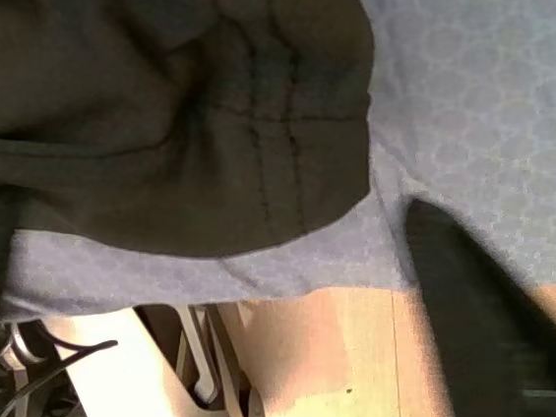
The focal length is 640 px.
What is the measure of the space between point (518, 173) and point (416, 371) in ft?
2.509

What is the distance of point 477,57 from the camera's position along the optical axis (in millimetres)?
140

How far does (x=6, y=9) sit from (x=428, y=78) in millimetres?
87

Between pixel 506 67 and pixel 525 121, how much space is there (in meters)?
0.015

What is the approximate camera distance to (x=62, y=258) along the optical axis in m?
0.184

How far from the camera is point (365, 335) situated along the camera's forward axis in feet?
2.805

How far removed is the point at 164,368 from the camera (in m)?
0.592

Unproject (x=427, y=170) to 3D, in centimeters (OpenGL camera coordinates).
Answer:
(3.4, 0.9, -15.8)

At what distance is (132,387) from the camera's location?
1.927ft

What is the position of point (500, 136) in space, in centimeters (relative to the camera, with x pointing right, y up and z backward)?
(4.8, 1.6, -15.2)

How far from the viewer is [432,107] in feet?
0.483

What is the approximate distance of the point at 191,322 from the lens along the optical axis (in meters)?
0.651

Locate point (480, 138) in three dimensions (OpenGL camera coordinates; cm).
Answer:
(4.4, 1.5, -15.2)

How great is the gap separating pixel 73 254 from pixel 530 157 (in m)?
0.122

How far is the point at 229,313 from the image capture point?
856mm

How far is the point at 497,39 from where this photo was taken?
0.452 feet

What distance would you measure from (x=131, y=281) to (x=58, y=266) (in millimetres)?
23
